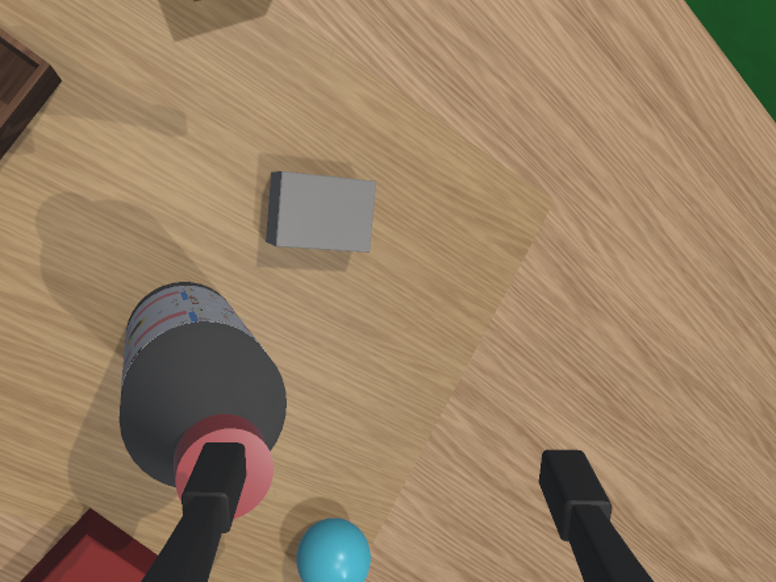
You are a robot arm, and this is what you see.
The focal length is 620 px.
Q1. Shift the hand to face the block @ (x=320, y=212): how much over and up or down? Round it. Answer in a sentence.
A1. Relative to where the gripper currently aims, the block @ (x=320, y=212) lies 4cm left and 1cm up.

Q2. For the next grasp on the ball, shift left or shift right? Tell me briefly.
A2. The ball lies to the gripper's left.

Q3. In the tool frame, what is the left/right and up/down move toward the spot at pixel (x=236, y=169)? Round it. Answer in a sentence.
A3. The horizontal and vertical correction to target the spot at pixel (x=236, y=169) is 9cm left and 3cm up.

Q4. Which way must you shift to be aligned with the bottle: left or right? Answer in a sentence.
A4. In the photo, the bottle is found to the left of the gripper.

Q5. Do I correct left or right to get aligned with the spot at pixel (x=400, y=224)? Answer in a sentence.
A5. To center on the spot at pixel (x=400, y=224), the arm must translate right.

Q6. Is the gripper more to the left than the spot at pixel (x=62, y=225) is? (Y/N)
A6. N

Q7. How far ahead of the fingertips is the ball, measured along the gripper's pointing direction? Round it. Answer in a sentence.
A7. The along-axis distance from the fingertips to the ball works out to 18cm.

